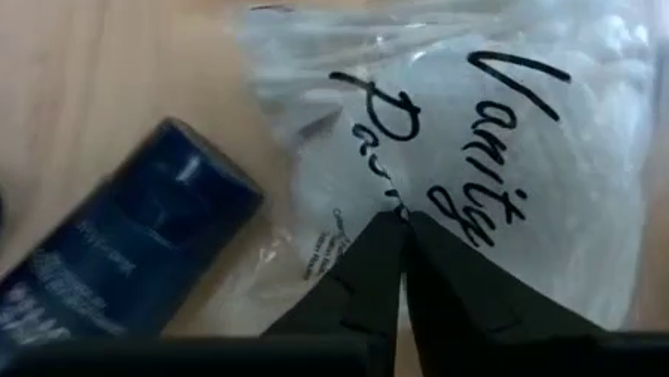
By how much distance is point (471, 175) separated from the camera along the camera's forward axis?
0.120 meters

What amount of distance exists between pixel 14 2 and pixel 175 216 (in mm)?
89

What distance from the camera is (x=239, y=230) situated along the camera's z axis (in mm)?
112

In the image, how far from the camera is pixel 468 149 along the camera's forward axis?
0.395 feet

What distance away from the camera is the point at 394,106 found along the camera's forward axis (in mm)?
120

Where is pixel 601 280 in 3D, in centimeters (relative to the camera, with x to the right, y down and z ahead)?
(6.8, 2.4, 12.2)

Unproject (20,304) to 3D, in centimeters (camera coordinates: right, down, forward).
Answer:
(-6.2, 2.3, 10.0)

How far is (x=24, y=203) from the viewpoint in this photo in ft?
0.408

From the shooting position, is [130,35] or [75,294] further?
[130,35]

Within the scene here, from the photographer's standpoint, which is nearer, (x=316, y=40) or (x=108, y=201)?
(x=108, y=201)

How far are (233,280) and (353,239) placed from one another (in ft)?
0.102

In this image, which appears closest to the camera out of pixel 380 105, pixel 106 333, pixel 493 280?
pixel 493 280

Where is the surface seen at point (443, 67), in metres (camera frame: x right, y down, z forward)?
(0.028, -0.031, 0.122)

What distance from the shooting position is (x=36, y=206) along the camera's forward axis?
0.124 m

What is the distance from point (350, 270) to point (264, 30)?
81 mm

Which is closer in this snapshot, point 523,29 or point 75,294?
point 75,294

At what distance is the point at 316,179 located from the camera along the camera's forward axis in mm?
124

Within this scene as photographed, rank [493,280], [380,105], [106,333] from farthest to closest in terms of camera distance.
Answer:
1. [380,105]
2. [106,333]
3. [493,280]

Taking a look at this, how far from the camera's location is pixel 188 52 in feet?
0.442

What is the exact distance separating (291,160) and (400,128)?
0.030m

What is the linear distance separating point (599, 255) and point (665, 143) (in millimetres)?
42

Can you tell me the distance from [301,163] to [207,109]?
0.097 feet

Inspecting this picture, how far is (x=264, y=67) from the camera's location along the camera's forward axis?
13.1 cm
